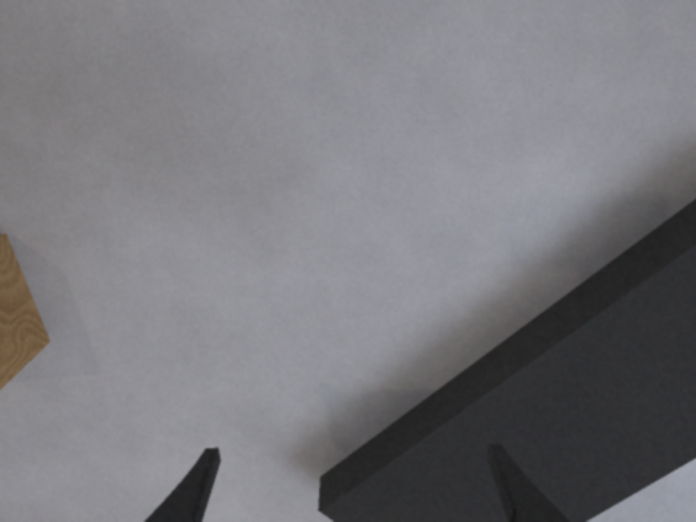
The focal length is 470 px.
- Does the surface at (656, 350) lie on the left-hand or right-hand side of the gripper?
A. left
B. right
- B
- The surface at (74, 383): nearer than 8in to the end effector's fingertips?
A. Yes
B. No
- A
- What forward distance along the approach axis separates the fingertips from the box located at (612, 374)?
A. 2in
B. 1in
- A
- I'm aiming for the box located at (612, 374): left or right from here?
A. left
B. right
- B
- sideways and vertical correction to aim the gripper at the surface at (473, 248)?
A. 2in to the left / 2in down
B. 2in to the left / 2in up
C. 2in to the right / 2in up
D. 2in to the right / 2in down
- C
